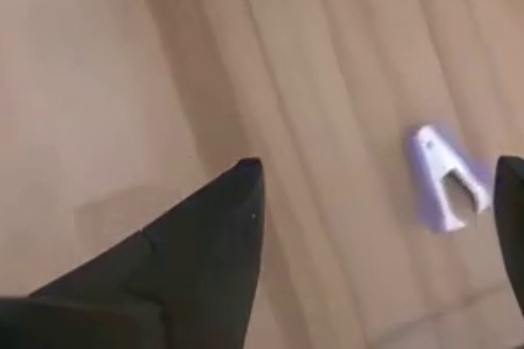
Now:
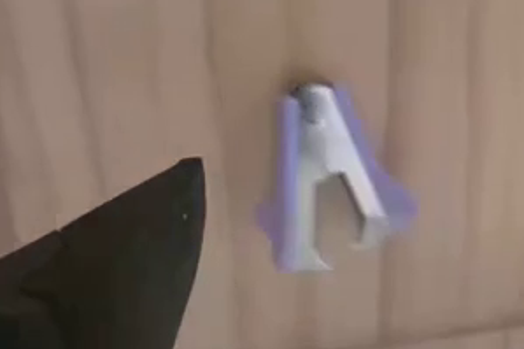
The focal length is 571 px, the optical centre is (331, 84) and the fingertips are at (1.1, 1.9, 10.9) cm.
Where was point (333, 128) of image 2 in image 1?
[440, 147]
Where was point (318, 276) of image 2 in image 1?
[460, 231]
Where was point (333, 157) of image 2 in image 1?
[446, 163]
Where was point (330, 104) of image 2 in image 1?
[434, 135]
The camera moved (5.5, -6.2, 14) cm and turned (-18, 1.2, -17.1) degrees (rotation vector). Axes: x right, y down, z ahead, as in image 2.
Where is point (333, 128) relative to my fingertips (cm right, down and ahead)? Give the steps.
Match in image 1: (440, 147)
Lens distortion: small
Without the rotation = (440, 147) rotated by (18, -1.2, 17.1) degrees = (432, -3)
Shift in y = -3 − 128 = -131 px
Pixels from centre = -3 − 84 = -87 px
Depth = (focal length × move down − pixels from centre × move ahead) / shift = (571 × (-6.2) − (-87) × 14) / (-131) = (-3540.2 − (-1218)) / (-131) = -2322.2 / (-131) = 17.7 cm
Right of the camera = (x − centre x) × depth / focal length = (333 − 331) × 17.7 / 571 = 0.1 cm
Down from the camera = (y − centre y) × depth / focal length = (128 − 84) × 17.7 / 571 = 1.4 cm
Offset = (right, down, depth) − fingertips = (0.1, 1.4, 17.7) − (1.1, 1.9, 10.9) = (-1.0, -0.5, 6.8) cm
If I closed now, would that point be between the fingertips? no
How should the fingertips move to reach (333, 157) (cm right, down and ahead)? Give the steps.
Match in image 1: (446, 163)
Lens distortion: small
Without the rotation = (446, 163) rotated by (18, -1.2, 17.1) degrees = (432, 13)
Shift in y = 13 − 157 = -144 px
Pixels from centre = 13 − 84 = -71 px
Depth = (focal length × move down − pixels from centre × move ahead) / shift = (571 × (-6.2) − (-71) × 14) / (-144) = (-3540.2 − (-994)) / (-144) = -2546.2 / (-144) = 17.7 cm
Right of the camera = (x − centre x) × depth / focal length = (333 − 331) × 17.7 / 571 = 0.1 cm
Down from the camera = (y − centre y) × depth / focal length = (157 − 84) × 17.7 / 571 = 2.3 cm
Offset = (right, down, depth) − fingertips = (0.1, 2.3, 17.7) − (1.1, 1.9, 10.9) = (-1.0, 0.4, 6.8) cm
If I closed now, would that point be between the fingertips? no
